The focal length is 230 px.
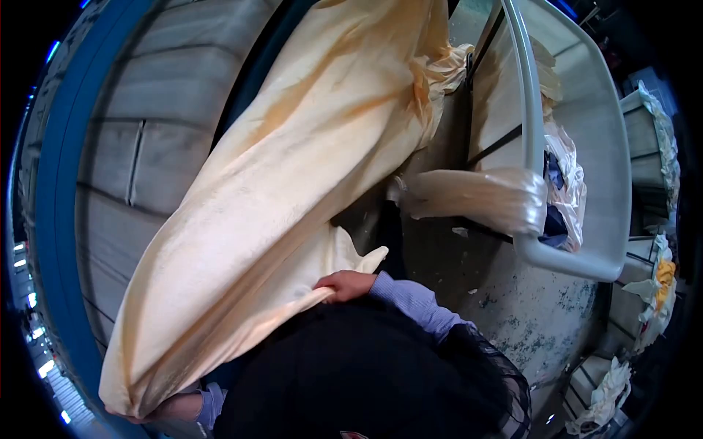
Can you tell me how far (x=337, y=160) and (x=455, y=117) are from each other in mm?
959

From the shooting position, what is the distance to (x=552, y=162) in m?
0.62

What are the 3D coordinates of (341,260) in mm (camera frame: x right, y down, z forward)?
(-30, 93, 592)

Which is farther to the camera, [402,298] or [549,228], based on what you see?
[549,228]

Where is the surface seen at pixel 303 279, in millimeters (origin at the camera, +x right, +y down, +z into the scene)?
(-114, 123, 497)

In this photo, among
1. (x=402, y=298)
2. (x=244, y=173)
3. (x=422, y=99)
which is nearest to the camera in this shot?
(x=244, y=173)

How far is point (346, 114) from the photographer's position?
1.781 feet

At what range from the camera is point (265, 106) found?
40.5cm

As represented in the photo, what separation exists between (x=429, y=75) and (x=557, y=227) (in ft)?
3.60

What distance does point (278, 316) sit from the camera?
1.240 feet

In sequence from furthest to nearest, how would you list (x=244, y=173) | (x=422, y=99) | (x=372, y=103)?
(x=422, y=99)
(x=372, y=103)
(x=244, y=173)

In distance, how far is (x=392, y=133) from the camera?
988 millimetres

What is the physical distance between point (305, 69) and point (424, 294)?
0.63m

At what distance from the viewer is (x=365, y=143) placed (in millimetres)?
541

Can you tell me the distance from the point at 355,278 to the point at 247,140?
12.95 inches

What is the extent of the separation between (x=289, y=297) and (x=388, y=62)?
2.825ft

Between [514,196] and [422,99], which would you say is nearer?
[514,196]

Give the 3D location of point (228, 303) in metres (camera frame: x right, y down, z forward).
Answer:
(-0.182, 0.113, 0.278)

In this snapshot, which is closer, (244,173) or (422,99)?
(244,173)

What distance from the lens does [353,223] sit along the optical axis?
1.22 metres

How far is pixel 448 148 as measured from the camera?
41.93 inches

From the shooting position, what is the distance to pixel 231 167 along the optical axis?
292 millimetres

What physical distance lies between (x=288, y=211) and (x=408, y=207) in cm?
91.3
